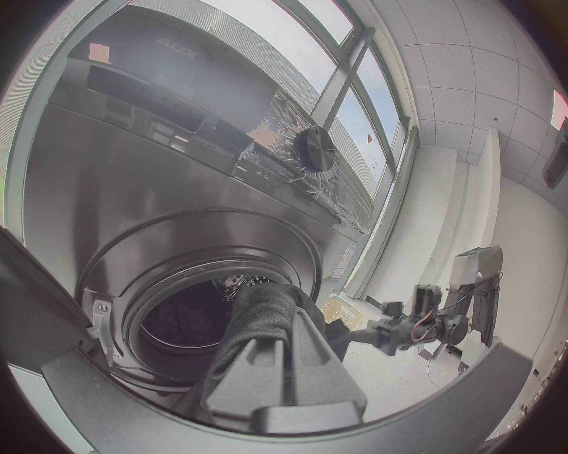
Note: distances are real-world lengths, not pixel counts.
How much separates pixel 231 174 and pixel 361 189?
281 millimetres

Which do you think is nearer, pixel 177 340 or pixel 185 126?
pixel 185 126

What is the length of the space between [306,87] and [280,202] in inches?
44.20

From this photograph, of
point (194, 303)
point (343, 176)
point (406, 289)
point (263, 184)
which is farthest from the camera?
point (406, 289)

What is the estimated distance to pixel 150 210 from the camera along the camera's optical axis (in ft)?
0.357

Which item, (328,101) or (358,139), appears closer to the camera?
(328,101)

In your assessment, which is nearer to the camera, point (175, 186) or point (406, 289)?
point (175, 186)

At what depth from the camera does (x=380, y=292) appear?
6.493 ft

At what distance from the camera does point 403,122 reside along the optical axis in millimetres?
1702

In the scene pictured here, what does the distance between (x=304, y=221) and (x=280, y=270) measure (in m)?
0.087

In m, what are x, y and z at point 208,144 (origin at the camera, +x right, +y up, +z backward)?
(-0.065, 0.072, -0.116)

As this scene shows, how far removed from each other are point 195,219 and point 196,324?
0.366 m

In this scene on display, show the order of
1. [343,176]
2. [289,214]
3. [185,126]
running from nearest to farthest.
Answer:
[185,126] < [289,214] < [343,176]

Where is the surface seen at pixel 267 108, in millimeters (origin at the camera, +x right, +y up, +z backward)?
(-16, 121, -133)

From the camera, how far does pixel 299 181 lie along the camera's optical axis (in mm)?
185

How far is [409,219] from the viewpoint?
1.850m

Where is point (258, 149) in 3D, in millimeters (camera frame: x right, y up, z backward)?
(-24, 76, -140)

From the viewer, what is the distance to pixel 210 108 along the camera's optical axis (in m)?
0.100

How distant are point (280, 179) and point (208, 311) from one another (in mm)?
438

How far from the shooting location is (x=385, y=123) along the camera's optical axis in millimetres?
1471

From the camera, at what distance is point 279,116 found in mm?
143

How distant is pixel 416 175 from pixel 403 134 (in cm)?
67.7

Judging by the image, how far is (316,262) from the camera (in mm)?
294
